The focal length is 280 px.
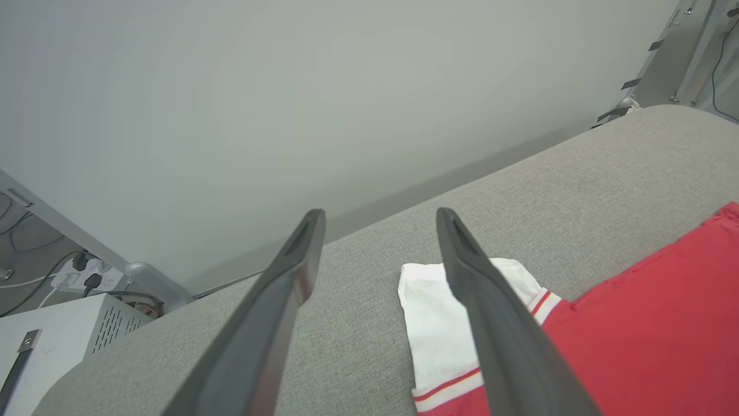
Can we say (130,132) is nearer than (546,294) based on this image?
No

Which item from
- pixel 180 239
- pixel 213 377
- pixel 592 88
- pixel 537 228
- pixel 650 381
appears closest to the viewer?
pixel 213 377

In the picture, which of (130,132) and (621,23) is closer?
(130,132)

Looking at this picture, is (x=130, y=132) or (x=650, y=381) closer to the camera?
(x=650, y=381)

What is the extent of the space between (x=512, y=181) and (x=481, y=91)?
206 mm

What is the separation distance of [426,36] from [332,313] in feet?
1.30

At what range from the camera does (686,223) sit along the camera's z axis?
0.32m

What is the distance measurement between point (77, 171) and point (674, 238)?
0.75 meters

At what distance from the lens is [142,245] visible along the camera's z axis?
491mm

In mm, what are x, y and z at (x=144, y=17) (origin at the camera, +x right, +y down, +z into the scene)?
(-241, -190, 286)

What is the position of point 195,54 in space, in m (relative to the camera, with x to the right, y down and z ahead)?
(-0.208, -0.169, 0.327)

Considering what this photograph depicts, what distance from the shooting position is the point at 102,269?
752 millimetres

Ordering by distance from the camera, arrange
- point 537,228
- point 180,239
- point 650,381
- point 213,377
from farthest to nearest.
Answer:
1. point 180,239
2. point 537,228
3. point 650,381
4. point 213,377

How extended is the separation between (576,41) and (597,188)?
333 mm

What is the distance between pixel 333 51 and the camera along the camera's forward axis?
0.38 m

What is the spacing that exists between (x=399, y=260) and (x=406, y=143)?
283 millimetres

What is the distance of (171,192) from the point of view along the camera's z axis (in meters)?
0.44

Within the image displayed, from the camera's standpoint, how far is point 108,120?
0.34 meters

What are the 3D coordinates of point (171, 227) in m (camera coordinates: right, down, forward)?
(-0.350, 0.053, 0.485)

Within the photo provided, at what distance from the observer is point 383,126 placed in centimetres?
49.7

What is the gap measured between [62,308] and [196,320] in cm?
50.6

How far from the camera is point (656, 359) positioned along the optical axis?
0.736ft

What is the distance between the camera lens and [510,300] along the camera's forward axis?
0.219 feet
